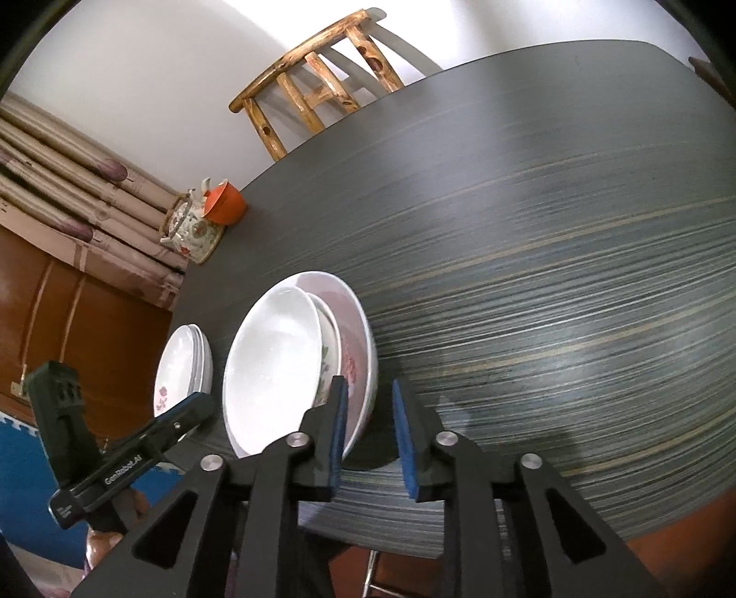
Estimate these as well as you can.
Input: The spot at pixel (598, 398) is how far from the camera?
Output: 4.5 inches.
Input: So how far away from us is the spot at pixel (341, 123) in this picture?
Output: 16.6 inches.
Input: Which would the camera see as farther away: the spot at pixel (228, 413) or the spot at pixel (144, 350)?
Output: The spot at pixel (144, 350).
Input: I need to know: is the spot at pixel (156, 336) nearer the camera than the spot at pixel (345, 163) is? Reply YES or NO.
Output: NO.
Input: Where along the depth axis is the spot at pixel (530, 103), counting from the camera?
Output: 8.2 inches.
